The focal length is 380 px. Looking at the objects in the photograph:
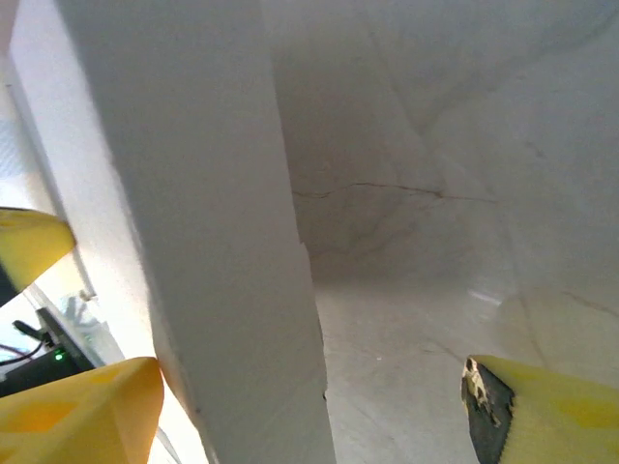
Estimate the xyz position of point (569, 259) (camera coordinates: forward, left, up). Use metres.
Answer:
(0.081, -0.057, -0.006)

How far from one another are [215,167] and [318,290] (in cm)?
8.0

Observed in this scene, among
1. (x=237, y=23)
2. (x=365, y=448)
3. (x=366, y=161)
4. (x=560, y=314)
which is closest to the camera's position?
(x=237, y=23)

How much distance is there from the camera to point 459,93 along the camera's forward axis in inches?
3.30

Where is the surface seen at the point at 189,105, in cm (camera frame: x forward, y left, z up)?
(6.0, 1.8, 2.0)

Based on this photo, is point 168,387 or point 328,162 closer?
point 168,387

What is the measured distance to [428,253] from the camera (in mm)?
102

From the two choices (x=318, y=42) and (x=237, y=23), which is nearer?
(x=237, y=23)

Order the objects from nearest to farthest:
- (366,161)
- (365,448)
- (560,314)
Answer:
(560,314) → (366,161) → (365,448)

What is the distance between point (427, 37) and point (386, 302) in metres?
0.07

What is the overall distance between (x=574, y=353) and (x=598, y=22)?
68 mm

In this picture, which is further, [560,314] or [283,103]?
[283,103]

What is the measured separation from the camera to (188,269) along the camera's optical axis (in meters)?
0.07

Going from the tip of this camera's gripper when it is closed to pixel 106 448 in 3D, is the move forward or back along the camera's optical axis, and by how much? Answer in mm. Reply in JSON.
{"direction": "back", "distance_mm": 22}

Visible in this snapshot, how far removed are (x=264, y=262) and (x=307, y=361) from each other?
0.03 m

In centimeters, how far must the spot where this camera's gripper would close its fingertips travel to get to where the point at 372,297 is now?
3.7

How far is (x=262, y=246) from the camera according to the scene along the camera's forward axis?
0.239ft

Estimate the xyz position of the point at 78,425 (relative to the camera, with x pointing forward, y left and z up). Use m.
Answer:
(0.062, 0.038, -0.032)

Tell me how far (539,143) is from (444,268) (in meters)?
0.04

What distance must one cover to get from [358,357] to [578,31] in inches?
4.26

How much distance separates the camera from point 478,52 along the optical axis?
0.08 metres

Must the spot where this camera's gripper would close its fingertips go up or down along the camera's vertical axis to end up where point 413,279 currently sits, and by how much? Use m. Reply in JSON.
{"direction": "up", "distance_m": 0.022}

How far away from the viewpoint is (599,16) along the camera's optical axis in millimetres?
65

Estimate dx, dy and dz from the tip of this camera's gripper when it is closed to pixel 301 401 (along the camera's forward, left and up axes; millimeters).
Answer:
(-3, 2, -5)

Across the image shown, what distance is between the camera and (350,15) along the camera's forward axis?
94 mm

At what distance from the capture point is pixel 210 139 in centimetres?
6.3

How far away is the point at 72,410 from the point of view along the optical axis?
67 millimetres
